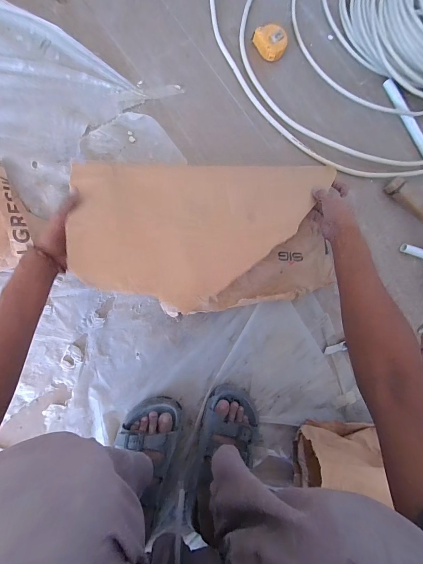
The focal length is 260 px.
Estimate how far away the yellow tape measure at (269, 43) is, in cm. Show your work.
Edge pixels: (269, 23), (269, 62)
True size ≈ 9.0 cm
Size in pixels = 62 - 23 = 39 px
Depth = focal length × true size / size in pixels = 260 × 9.0 / 39 = 60.0 cm
